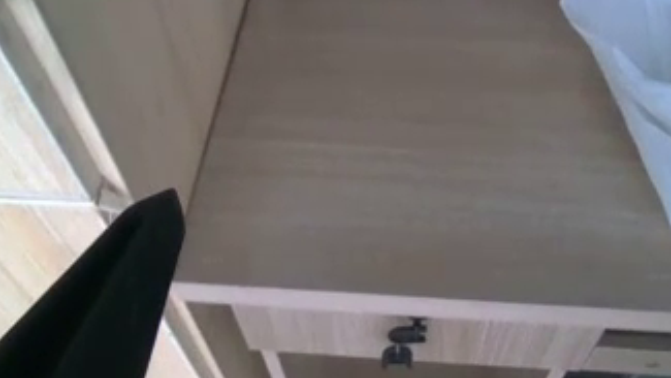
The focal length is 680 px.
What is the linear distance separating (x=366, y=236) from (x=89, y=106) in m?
0.212

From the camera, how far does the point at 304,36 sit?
24.38 inches

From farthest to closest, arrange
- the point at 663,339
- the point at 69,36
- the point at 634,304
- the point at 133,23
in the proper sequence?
the point at 663,339
the point at 634,304
the point at 133,23
the point at 69,36

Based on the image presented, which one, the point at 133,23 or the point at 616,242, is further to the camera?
the point at 616,242

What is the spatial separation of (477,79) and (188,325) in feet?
1.000

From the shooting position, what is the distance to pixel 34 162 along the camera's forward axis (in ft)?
1.155

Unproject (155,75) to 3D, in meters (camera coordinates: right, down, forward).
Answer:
(-0.111, -0.068, 0.436)

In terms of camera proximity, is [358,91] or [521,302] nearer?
[521,302]

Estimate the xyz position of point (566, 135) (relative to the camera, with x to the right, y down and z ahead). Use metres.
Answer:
(0.179, -0.041, 0.537)

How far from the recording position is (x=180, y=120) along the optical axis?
1.588 ft

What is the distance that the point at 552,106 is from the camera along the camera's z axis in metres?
0.557

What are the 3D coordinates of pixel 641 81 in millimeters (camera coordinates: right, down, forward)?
(208, -73, 471)

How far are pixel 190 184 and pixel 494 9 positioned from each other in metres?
0.320

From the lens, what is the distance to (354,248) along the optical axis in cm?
48.1

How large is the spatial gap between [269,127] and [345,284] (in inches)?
6.12

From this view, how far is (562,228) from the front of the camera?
484 mm

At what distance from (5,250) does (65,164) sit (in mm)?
110

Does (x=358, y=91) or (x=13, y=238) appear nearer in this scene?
(x=13, y=238)

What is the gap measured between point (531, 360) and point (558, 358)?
22 millimetres

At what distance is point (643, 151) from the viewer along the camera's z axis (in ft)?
1.575

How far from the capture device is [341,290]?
460mm

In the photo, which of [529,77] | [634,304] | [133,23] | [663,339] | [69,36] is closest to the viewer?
[69,36]

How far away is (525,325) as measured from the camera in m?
0.497
